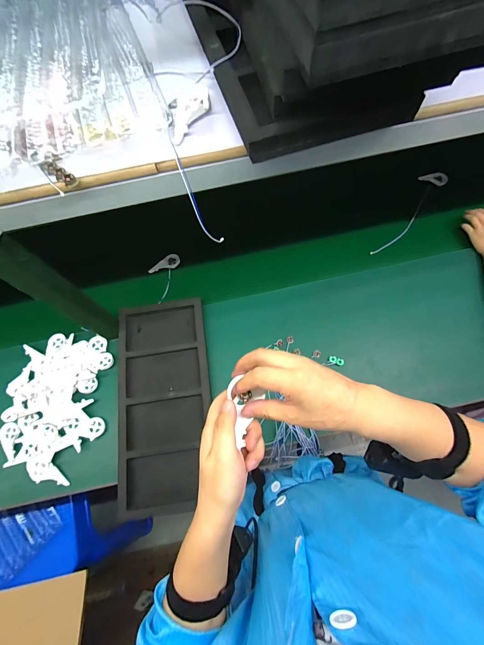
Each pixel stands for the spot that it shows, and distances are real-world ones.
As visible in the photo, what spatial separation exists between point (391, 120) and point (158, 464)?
29.53 inches

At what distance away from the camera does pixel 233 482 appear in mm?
287

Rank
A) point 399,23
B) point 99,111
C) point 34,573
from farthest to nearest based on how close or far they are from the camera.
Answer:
point 34,573, point 99,111, point 399,23

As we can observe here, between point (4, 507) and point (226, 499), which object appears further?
point (4, 507)

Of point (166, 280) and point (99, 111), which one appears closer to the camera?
point (99, 111)

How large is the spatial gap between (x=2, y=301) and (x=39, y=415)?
14.90 inches

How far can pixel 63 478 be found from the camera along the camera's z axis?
65.9 cm

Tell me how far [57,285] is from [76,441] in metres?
0.380

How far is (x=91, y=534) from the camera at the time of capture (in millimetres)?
898

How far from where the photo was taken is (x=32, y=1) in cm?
45.7

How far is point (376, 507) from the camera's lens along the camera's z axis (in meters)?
0.332

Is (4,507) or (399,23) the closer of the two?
(399,23)

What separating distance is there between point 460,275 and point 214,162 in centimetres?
76.2

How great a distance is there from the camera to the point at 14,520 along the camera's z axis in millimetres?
872

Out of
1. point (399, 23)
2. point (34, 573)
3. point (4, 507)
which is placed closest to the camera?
point (399, 23)

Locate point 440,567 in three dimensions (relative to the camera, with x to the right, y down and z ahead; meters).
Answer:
(0.166, 0.206, 0.241)

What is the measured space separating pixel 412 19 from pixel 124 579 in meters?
1.392

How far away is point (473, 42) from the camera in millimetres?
269

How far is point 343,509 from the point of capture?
353 mm

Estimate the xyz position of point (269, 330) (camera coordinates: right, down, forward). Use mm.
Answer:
(81, 24, 859)

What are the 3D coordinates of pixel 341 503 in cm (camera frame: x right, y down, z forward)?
(12.7, 23.1, 36.7)

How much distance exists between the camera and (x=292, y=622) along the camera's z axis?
0.239m

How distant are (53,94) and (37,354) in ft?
2.006
